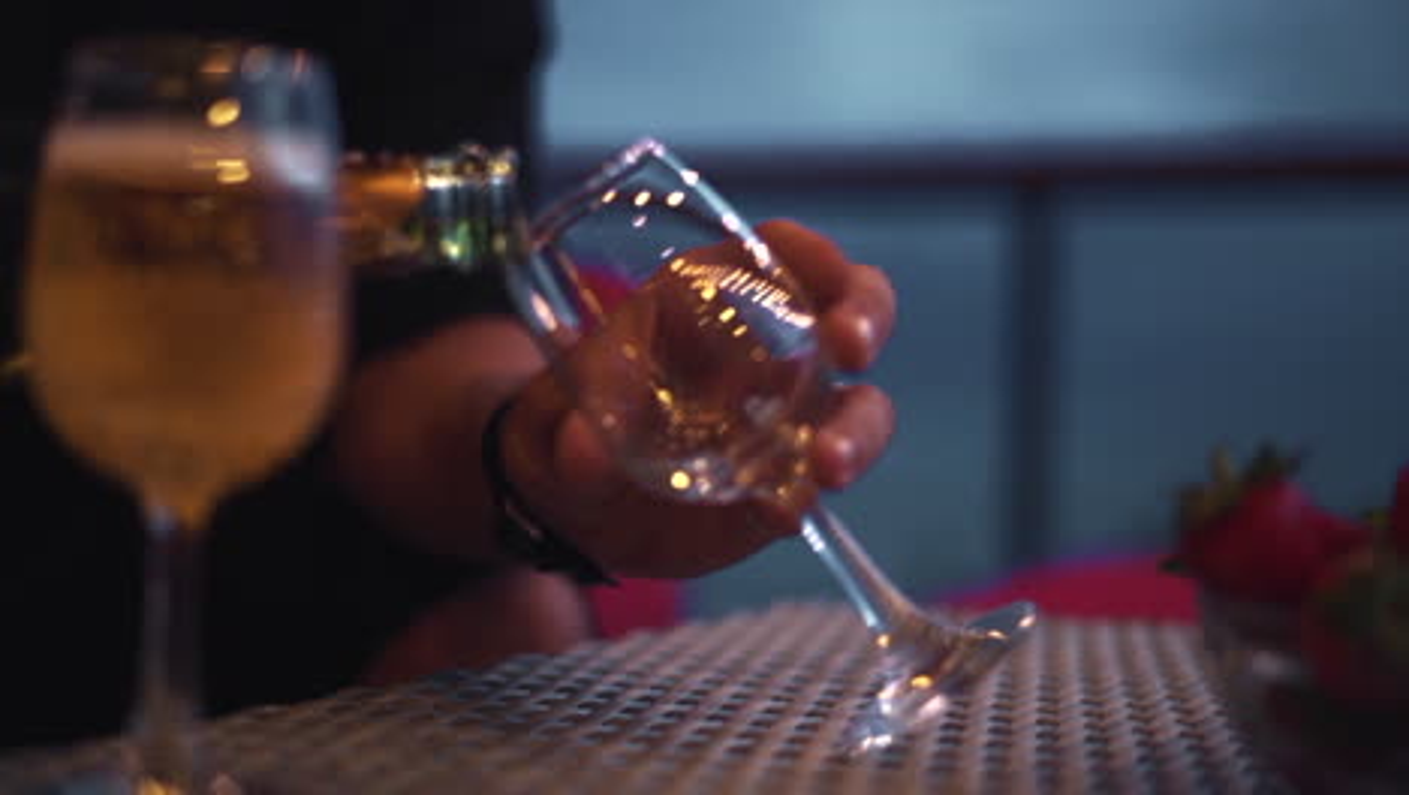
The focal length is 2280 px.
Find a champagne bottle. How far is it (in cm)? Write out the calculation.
Location: (429, 212)
Opposite edges: (338, 218), (516, 203)
Apparent size = √((516 − 338)² + (218 − 203)²) = 179 px
True size ≈ 5.8 cm
Distance = focal length × true size ÷ apparent size = 2280 × 5.8 ÷ 179 = 73.9 cm
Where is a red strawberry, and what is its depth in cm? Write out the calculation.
Location: (1259, 531)
Opposite edges: (1181, 519), (1362, 543)
Apparent size = √((1362 − 1181)² + (543 − 519)²) = 183 px
True size ≈ 4.8 cm
Distance = focal length × true size ÷ apparent size = 2280 × 4.8 ÷ 183 = 59.8 cm
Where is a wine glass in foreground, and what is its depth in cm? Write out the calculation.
Location: (721, 392)
Opposite edges: (576, 194), (949, 694)
Apparent size = √((949 − 576)² + (694 − 194)²) = 624 px
True size ≈ 19.4 cm
Distance = focal length × true size ÷ apparent size = 2280 × 19.4 ÷ 624 = 70.9 cm
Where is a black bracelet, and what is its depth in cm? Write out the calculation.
Location: (525, 522)
Opposite edges: (486, 423), (582, 582)
Apparent size = √((582 − 486)² + (582 − 423)²) = 186 px
True size ≈ 7.1 cm
Distance = focal length × true size ÷ apparent size = 2280 × 7.1 ÷ 186 = 87.0 cm
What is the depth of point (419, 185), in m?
0.731
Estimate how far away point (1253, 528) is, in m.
0.600
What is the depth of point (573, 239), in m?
0.718
